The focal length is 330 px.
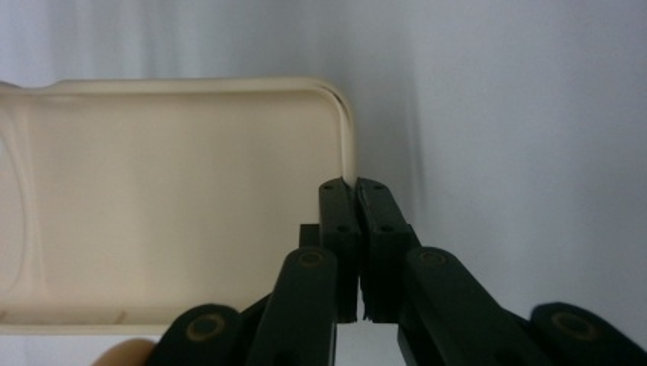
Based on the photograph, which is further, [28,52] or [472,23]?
[28,52]

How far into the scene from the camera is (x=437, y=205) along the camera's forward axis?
0.435 ft

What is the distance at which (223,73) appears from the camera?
0.557ft

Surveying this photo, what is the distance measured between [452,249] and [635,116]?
0.241 feet

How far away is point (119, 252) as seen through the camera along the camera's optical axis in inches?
5.32

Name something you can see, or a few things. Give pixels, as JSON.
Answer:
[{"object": "case", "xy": [174, 200]}]

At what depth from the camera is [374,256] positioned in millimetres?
71

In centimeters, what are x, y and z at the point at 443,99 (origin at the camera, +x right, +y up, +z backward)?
(4.7, 3.3, -12.9)

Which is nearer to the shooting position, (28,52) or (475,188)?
(475,188)

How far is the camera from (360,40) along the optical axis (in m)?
0.14

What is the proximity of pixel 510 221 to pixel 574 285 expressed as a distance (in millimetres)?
30

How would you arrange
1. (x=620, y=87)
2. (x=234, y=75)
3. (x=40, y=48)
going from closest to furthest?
(x=620, y=87) < (x=234, y=75) < (x=40, y=48)

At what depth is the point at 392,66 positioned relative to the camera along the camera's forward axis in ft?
0.45

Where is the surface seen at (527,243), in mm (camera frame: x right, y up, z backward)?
(75, -22, -121)

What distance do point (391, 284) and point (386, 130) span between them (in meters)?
0.08

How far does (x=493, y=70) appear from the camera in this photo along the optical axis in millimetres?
122

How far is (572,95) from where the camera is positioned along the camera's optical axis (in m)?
0.11
